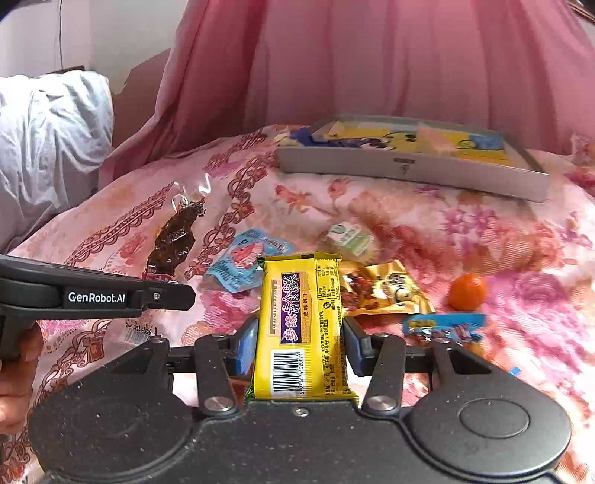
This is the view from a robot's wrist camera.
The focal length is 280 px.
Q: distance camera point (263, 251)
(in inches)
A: 11.2 inches
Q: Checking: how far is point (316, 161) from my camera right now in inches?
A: 13.0 inches
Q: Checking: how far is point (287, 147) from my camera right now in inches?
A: 13.3 inches
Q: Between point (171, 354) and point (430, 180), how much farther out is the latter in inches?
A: 7.9 inches
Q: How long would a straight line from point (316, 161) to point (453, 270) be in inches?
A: 8.1 inches
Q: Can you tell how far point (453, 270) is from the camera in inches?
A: 9.8 inches
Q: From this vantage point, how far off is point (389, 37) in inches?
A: 18.1 inches
